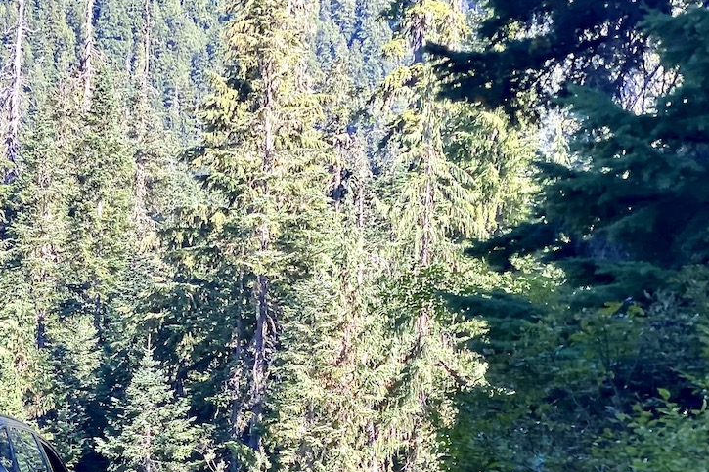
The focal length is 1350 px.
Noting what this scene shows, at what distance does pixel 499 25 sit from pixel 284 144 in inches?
1058

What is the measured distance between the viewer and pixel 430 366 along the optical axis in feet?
110

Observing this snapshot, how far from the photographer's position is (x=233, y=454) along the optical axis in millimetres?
40200

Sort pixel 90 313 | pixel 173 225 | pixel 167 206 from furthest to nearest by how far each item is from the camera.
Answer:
pixel 167 206 > pixel 90 313 > pixel 173 225

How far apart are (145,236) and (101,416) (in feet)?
59.8

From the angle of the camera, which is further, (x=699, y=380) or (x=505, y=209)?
(x=505, y=209)

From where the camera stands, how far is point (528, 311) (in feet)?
33.4

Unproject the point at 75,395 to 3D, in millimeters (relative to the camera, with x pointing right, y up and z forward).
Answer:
(-10232, -5868, 48809)

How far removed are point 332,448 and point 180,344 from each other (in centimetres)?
614

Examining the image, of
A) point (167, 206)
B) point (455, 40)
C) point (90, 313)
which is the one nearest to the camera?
point (455, 40)

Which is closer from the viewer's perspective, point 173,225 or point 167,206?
point 173,225

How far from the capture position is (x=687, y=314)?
8.46 meters

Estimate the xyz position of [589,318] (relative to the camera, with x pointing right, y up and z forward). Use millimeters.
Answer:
(1447, -513, 8578)

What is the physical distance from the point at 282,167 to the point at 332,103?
30570 millimetres

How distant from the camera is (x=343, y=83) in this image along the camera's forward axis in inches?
3018

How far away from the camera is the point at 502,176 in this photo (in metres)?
34.0

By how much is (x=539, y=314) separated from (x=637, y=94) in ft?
13.6

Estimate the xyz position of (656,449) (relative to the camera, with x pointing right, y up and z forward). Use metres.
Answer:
(1.17, -0.83, 5.39)

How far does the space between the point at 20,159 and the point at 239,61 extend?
111 feet

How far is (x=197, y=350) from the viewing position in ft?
136

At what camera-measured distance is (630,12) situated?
1215cm

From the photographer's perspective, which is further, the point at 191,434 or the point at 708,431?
the point at 191,434

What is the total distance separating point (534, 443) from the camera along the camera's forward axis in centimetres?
807
